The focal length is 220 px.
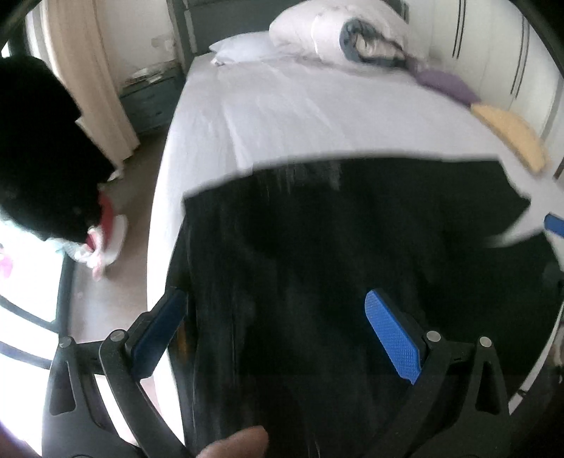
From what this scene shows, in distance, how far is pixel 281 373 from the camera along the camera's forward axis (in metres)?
0.178

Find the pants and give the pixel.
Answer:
[353,247]

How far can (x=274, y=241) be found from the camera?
0.262 meters

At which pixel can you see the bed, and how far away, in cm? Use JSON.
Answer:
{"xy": [316, 116], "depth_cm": 52.0}

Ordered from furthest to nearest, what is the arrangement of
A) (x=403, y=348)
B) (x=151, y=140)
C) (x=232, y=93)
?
(x=151, y=140)
(x=232, y=93)
(x=403, y=348)

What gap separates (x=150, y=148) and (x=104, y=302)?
1.174 meters

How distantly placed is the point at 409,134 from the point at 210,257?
57.9cm

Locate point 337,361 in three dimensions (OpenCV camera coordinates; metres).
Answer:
(0.058, 0.126, 0.183)

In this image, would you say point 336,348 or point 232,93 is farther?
point 232,93

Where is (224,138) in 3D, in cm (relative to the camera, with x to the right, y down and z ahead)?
(-12.3, -21.5, 47.0)

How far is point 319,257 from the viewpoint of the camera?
0.821 ft

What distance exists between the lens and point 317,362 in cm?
18.4

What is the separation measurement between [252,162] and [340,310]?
1.047ft

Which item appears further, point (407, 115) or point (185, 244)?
point (407, 115)

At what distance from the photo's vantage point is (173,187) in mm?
380

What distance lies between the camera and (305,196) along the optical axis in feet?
0.981

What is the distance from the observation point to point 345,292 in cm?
22.4

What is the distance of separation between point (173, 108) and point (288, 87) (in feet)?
3.920

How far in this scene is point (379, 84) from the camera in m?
0.701
